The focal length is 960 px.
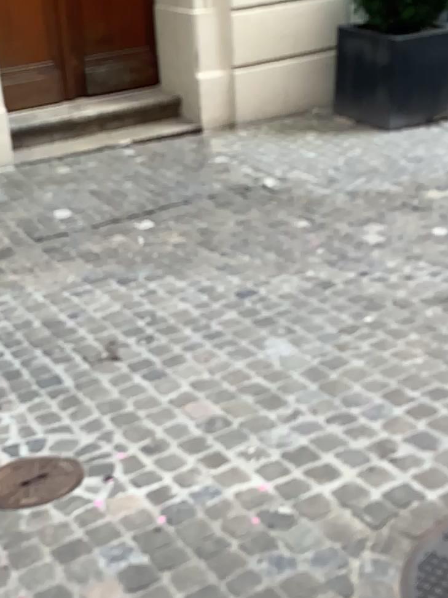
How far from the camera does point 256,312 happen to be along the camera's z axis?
371 centimetres

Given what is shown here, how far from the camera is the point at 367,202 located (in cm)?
492

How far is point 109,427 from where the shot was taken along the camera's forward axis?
117 inches

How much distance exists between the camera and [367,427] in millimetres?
2825

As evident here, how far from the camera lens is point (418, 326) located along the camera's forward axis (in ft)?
11.4

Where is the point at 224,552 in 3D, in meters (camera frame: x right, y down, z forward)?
(0.00, 0.62, 2.34)

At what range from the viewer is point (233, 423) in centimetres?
293

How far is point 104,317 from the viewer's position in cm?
382

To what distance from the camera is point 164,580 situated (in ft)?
7.43

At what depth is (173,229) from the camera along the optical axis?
4.74 m
